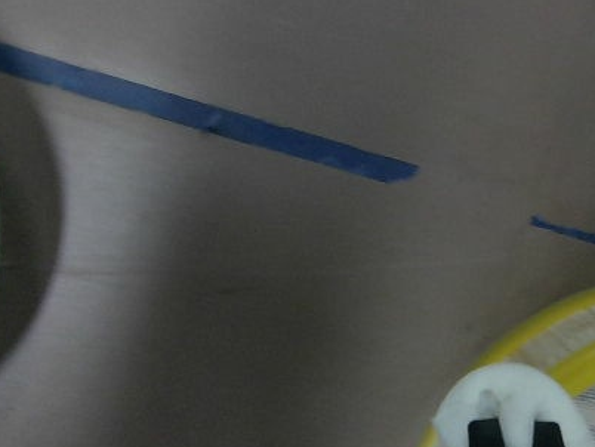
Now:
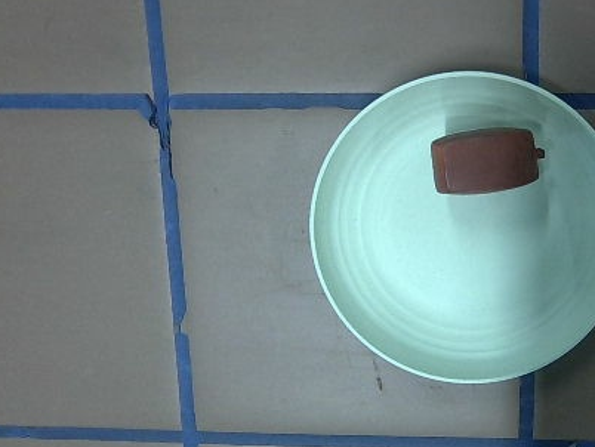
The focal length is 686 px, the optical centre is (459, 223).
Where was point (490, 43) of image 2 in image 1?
out of view
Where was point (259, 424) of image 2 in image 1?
out of view
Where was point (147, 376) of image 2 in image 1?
out of view
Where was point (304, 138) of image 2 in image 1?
out of view
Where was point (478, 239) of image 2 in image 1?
out of view
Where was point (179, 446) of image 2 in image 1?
out of view
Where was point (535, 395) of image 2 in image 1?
out of view
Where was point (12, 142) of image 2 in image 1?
out of view
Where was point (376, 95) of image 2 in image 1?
out of view
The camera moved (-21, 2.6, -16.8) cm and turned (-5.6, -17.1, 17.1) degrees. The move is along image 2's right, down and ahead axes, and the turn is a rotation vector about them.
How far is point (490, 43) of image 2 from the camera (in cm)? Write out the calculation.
In image 1: out of view, so can't triangulate
Depth by eye ≈ 42.9 cm
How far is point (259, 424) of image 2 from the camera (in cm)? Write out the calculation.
In image 1: out of view, so can't triangulate
Depth by eye ≈ 49.1 cm
